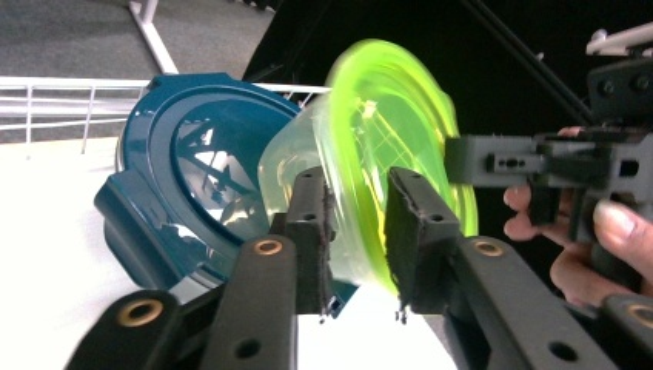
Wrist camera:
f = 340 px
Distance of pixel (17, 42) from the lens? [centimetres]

115.7 centimetres.

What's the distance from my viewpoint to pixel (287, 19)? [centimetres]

113.2 centimetres.

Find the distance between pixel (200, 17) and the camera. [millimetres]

1849 millimetres.

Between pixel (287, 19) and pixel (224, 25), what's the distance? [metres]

1.001 metres.

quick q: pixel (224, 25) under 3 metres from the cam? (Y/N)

Y.

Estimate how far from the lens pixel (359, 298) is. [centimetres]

52.5 centimetres.

